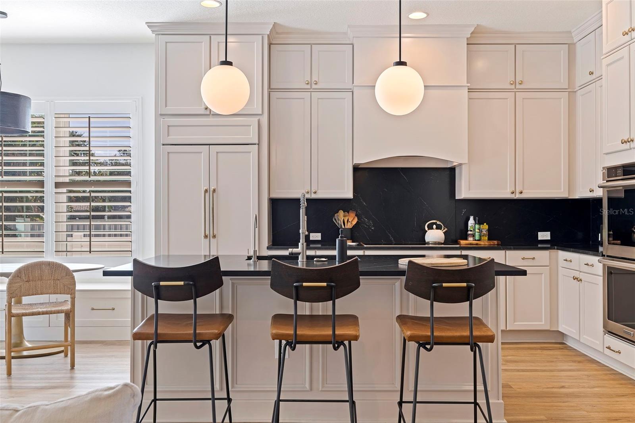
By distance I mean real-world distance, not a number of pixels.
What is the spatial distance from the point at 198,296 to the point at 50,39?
3.69 meters

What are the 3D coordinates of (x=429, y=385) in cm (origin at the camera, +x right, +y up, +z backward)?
(62, -97, -250)

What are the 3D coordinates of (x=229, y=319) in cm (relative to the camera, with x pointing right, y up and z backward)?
(-45, -55, -230)

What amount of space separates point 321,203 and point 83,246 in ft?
7.96

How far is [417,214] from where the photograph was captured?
15.0ft

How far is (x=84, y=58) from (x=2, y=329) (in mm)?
2719

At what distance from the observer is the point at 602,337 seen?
343cm

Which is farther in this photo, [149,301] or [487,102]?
[487,102]

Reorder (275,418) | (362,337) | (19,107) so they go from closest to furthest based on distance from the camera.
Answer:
1. (275,418)
2. (362,337)
3. (19,107)

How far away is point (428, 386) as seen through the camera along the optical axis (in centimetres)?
250

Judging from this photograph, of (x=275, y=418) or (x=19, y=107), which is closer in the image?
(x=275, y=418)

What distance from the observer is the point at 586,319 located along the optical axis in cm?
366

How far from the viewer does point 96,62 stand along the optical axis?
4.52m

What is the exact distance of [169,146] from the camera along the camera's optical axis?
157 inches

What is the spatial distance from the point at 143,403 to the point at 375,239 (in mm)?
2699

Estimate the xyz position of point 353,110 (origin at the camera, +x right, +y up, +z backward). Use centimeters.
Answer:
(33, 94, -422)

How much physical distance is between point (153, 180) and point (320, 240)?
1.78 metres

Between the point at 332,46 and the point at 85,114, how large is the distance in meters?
2.53

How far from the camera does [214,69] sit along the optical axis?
2.64 metres

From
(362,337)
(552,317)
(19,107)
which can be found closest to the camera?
(362,337)

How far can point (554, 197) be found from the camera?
4270mm

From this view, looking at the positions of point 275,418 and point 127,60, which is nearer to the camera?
point 275,418

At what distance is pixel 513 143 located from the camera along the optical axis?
14.0 feet
